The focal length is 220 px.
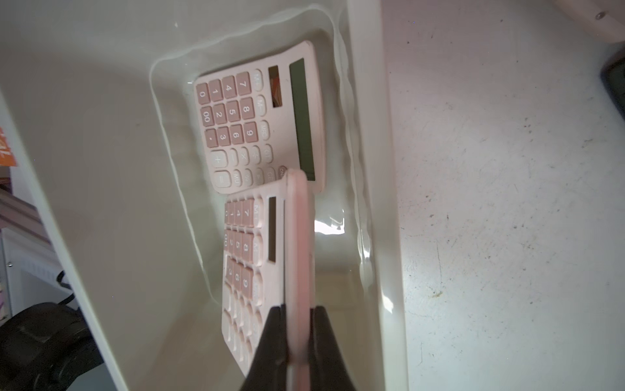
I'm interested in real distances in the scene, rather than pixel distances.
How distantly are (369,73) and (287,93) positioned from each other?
0.133m

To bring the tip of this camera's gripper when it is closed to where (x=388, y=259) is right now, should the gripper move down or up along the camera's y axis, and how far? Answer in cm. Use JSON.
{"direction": "up", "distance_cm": 2.3}

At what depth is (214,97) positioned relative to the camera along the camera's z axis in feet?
0.731

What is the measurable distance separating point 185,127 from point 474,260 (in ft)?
1.123

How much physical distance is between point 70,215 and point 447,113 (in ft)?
1.019

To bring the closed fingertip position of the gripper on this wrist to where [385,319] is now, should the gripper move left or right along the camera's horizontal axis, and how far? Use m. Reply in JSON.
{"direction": "right", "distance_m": 0.041}

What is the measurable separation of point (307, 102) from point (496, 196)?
0.201 m

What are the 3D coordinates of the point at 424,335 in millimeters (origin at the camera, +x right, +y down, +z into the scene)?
(150, 159, 266)

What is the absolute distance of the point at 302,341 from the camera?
0.076 meters

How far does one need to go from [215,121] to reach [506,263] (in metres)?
0.331

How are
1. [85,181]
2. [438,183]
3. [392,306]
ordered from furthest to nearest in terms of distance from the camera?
[438,183]
[85,181]
[392,306]

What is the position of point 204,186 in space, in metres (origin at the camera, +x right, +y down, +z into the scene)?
(-0.116, -0.009, 0.262)

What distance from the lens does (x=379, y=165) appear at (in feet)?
0.298

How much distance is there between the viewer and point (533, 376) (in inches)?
9.86

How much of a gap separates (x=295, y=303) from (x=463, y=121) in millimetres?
221

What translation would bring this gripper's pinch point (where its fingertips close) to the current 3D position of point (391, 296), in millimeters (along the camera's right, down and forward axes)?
(42, -5, 10)

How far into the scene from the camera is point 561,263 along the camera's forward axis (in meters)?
0.215

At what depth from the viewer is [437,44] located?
0.193 m

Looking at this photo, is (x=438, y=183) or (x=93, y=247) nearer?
(x=93, y=247)

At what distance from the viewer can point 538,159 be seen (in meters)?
0.198

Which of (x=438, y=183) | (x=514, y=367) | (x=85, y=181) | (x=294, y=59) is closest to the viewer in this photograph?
(x=85, y=181)

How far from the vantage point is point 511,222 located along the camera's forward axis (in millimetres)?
215

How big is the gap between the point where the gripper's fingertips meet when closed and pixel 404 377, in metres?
0.070

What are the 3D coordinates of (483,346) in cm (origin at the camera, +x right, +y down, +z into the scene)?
(21.1, 16.4, 25.4)

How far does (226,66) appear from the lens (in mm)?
231

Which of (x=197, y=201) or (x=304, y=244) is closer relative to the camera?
(x=304, y=244)

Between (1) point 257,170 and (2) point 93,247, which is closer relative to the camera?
(2) point 93,247
